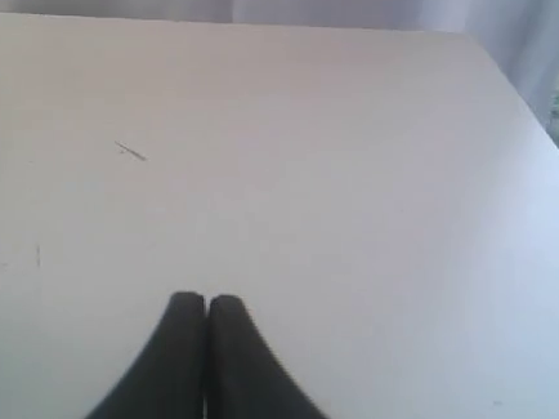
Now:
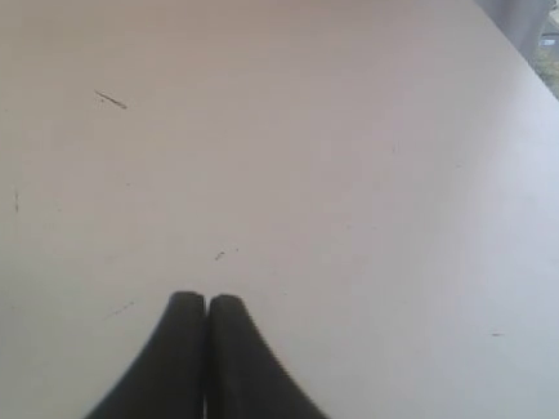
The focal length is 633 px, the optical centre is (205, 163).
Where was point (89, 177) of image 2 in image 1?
[108, 232]
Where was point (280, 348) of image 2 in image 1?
hidden
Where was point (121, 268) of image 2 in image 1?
[136, 329]
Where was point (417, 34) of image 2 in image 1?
[429, 87]
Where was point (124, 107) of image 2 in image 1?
[142, 159]
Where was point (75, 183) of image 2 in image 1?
[94, 238]
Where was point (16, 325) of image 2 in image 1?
[36, 385]
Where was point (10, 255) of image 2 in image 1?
[32, 312]
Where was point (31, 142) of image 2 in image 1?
[53, 194]
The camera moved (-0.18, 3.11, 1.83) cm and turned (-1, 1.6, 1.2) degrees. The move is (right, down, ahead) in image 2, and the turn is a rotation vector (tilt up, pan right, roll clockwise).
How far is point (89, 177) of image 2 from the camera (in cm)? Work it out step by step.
In image 1: (108, 232)
Lens distortion: small
With the camera's turn undone = (108, 232) rotated by (1, -1.6, -1.2) degrees = (91, 223)
Disparity in y = 223 − 177 = 46 px
Pixels from centre = 223 − 163 = 60 px
Depth = (focal length × move down − pixels from centre × move ahead) / disparity = (633 × 3.11 − 60 × 1.83) / 46 = (1968.63 − 109.8) / 46 = 1858.83 / 46 = 40.4 cm
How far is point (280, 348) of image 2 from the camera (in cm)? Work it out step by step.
In image 1: hidden, so can't triangulate
Estimated depth ≈ 29.4 cm
